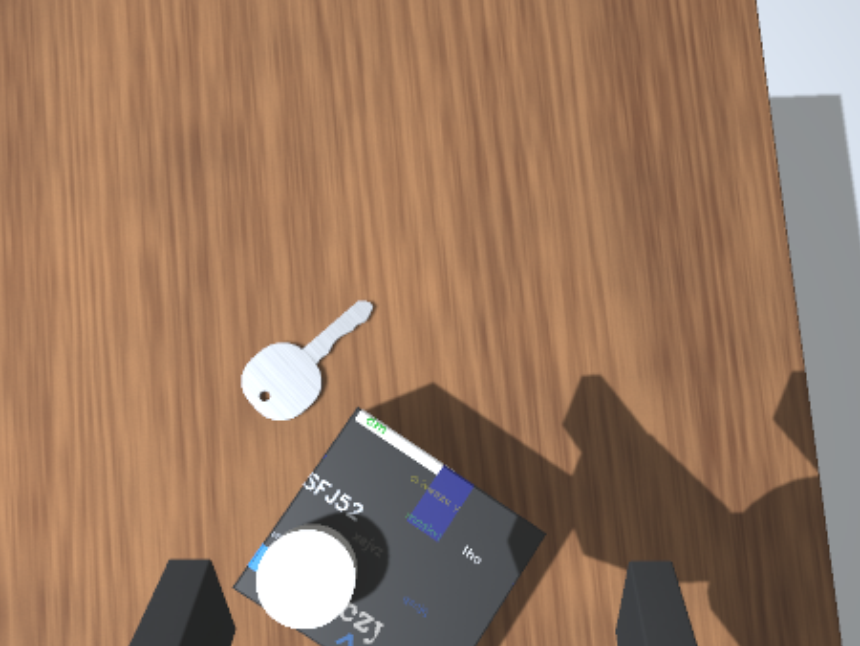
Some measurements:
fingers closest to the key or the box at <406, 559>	The box
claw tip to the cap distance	10.9 centimeters
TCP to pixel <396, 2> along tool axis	25.9 centimeters
